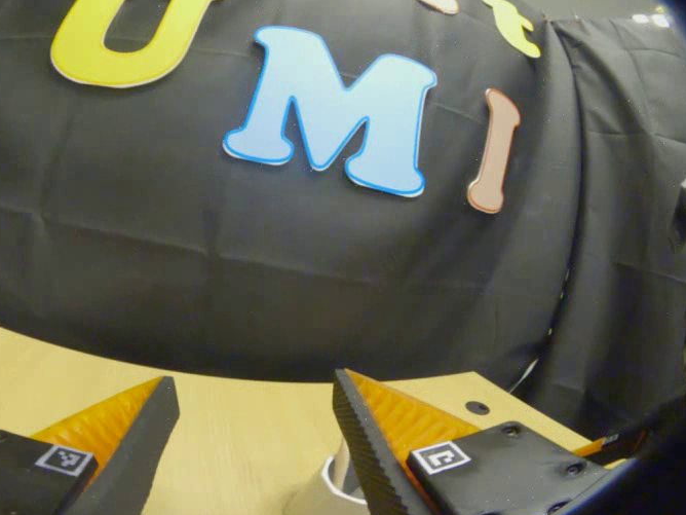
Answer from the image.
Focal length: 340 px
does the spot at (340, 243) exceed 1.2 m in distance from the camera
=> No
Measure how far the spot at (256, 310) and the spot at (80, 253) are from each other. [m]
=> 0.36
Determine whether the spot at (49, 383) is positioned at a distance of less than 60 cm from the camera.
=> Yes
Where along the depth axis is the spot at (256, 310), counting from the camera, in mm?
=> 626
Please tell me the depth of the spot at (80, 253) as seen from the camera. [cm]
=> 46
